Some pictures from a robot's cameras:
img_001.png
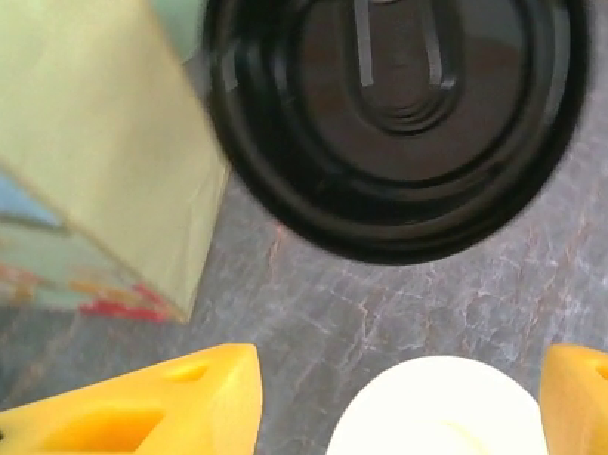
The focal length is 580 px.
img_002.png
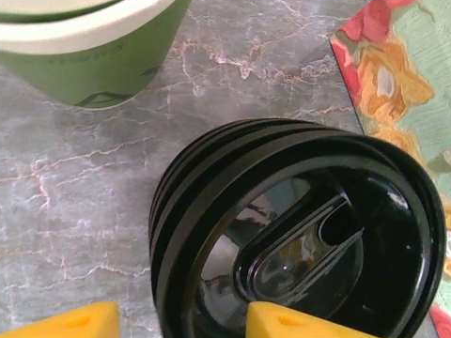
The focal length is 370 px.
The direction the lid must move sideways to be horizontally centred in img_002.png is left.
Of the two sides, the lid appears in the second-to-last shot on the right.
